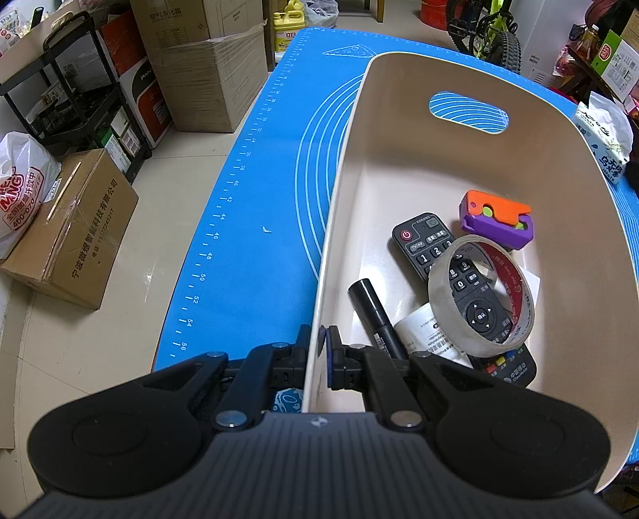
How much distance lies between point (x=505, y=413) and point (x=396, y=123), point to point? Measure in centimeters. Roughly is fine. Write numbers in words. Twenty-six centimetres.
How far from the camera would you say point (x=505, y=480) is? Measure in centimeters. Roughly is fine. Write numbers in words. Four centimetres.
Estimate the distance from the camera to point (x=505, y=413). Measure in centimeters. Roughly is fine. Write numbers in words. Five centimetres.
